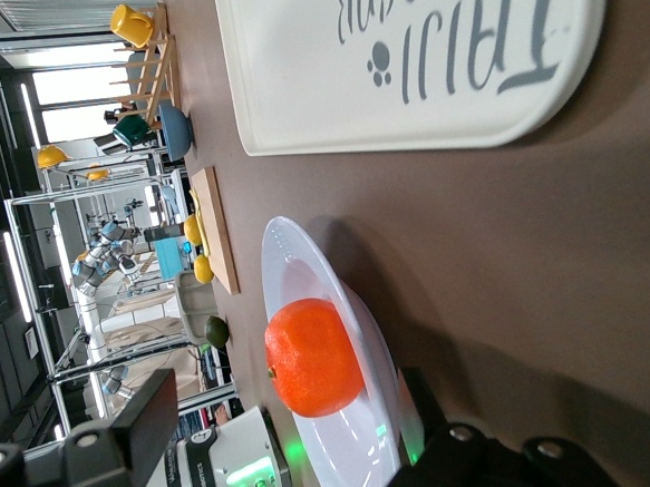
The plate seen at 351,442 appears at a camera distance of 30.6 cm.
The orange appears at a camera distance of 24.8 cm.
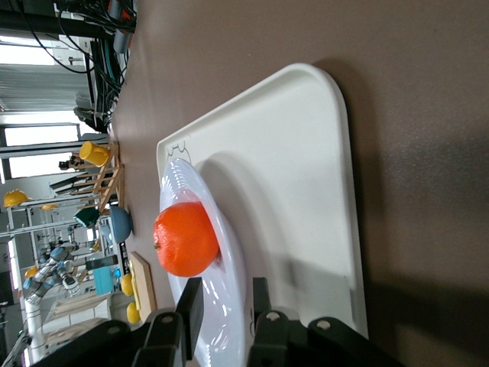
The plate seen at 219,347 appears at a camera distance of 28.2 cm.
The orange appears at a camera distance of 27.1 cm.
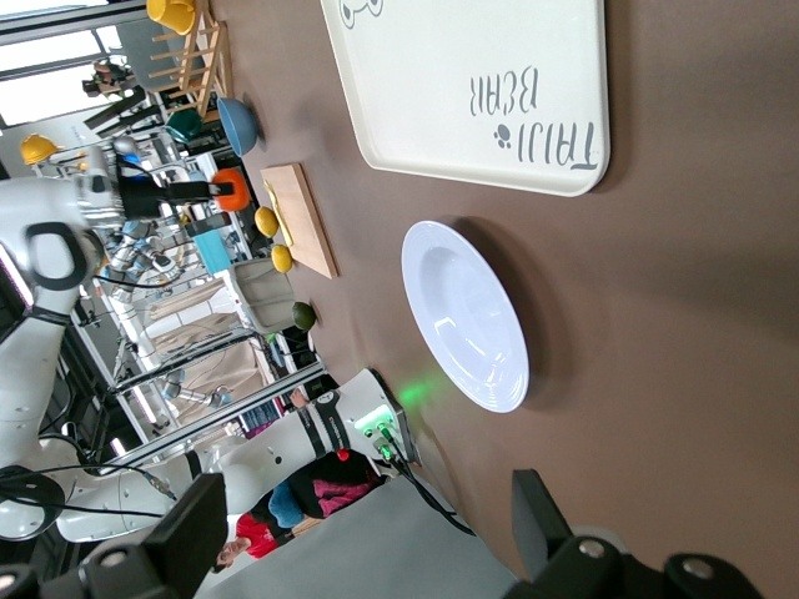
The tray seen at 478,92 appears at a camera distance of 38.7 cm.
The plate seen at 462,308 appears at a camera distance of 55.0 cm.
